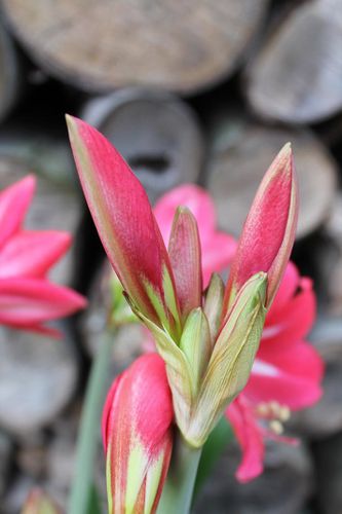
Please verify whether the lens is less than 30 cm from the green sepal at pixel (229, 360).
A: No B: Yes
A: No

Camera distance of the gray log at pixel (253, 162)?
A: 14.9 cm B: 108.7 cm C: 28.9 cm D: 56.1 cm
B: 108.7 cm

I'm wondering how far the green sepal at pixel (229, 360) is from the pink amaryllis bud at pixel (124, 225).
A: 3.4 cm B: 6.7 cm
B: 6.7 cm

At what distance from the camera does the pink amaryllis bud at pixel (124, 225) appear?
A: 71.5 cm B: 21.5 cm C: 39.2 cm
C: 39.2 cm

